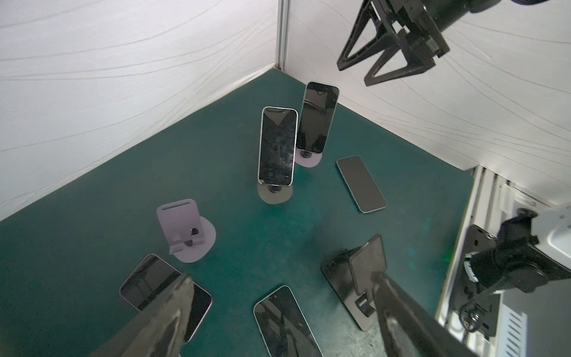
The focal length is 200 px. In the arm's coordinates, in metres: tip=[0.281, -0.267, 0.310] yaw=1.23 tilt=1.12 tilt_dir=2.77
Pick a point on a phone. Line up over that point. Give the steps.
Phone: at (282, 324)
Spot straight below the gripper: (270, 321)
Offset right in the picture ≈ 0.019 m
Offset up in the picture ≈ -0.003 m
Picture right, in the arm's axes = (cos(yaw), sin(yaw)) = (cos(1.23), sin(1.23)) = (0.334, 0.942)
Picture up, in the arm's axes = (-sin(yaw), cos(yaw)) = (-0.942, 0.334)
Move = offset right * picture right + offset up * picture up = 0.019 * (0.334, 0.942) + (-0.003) * (-0.942, 0.334) = (0.009, 0.017) m
Goal = tip + move = (0.281, -0.267) + (0.009, 0.017) = (0.290, -0.250) m
Length of the move = sqrt(0.009^2 + 0.017^2) = 0.019 m
Lined up already (within 0.02 m)? 0.019 < 0.02, so yes
